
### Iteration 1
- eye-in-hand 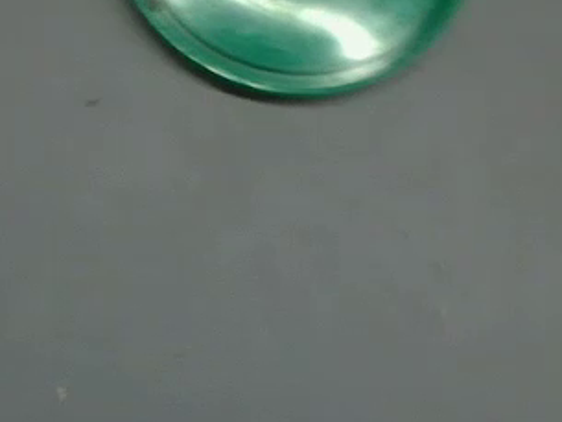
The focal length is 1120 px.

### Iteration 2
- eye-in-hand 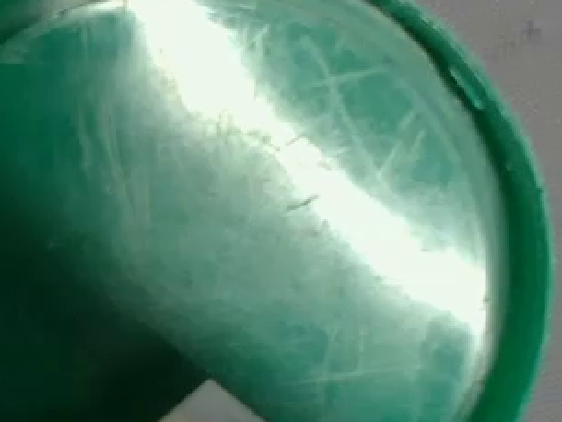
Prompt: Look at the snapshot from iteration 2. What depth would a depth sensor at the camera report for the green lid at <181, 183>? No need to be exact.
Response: Approximately 130 mm.

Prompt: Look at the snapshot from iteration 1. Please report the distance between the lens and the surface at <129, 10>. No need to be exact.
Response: Estimated at 266 mm.

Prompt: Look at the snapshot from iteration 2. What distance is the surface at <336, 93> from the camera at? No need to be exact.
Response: 132 mm from the camera.

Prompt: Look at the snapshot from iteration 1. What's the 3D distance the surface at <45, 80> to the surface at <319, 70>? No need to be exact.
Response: It comes to 65 mm.

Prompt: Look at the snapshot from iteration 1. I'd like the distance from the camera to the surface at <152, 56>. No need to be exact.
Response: 265 mm, roughly.

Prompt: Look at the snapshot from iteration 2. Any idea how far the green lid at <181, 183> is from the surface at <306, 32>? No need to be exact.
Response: Approximately 22 mm.

